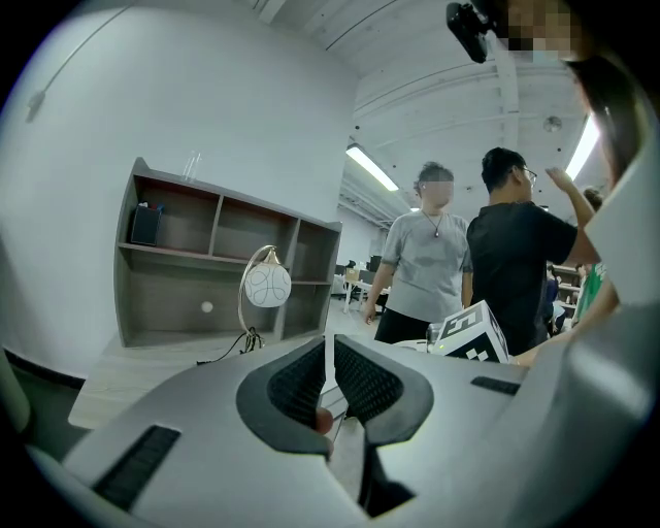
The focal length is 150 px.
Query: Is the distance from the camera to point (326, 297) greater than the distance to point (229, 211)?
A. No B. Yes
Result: B
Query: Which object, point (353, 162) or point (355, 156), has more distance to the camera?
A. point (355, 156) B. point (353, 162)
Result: B
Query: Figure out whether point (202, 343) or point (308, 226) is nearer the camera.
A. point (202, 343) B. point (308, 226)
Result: A
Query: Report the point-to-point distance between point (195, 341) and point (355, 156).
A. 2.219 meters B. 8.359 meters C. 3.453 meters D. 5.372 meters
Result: A
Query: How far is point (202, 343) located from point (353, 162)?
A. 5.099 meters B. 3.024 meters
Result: B
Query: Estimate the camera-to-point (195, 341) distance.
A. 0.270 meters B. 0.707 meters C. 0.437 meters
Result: C
